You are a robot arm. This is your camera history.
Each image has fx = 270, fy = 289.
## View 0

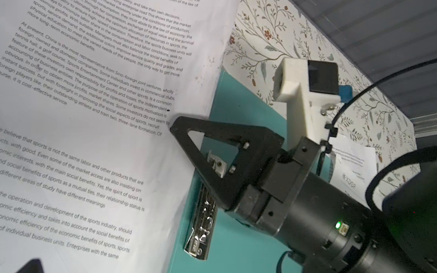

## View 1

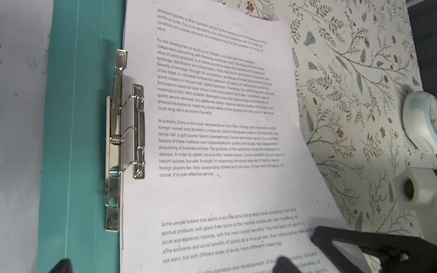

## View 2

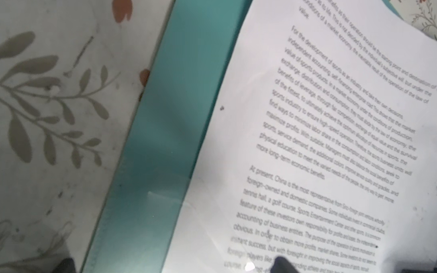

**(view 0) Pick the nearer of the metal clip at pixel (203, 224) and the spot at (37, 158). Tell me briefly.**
The spot at (37, 158), it seems.

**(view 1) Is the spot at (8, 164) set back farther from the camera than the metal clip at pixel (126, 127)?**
Nope.

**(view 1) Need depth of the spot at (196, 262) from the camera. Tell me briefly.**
9.5in, roughly.

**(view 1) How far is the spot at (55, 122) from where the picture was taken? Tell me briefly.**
7.1in.

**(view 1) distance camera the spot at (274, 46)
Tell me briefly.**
About 14.0in from the camera.

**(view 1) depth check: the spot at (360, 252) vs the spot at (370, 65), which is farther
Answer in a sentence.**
That would be the spot at (370, 65).

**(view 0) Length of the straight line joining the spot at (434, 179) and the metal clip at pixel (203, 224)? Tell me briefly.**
roughly 6.9in

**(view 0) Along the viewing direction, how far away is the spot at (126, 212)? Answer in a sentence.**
It's about 8.8in away.

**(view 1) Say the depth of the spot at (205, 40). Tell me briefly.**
11.2in from the camera.

